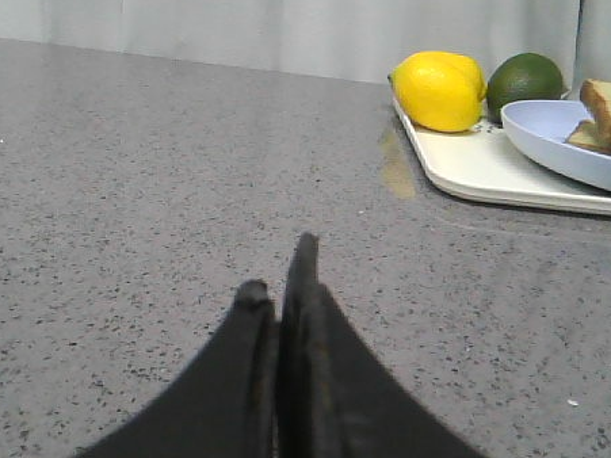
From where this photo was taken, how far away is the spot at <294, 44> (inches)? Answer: 30.0 in.
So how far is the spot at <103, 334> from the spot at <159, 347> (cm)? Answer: 2.4 cm.
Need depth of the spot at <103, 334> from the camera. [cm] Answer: 27.3 cm.
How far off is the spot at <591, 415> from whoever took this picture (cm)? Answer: 26.3 cm.
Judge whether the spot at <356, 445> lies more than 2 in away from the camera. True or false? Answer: True.
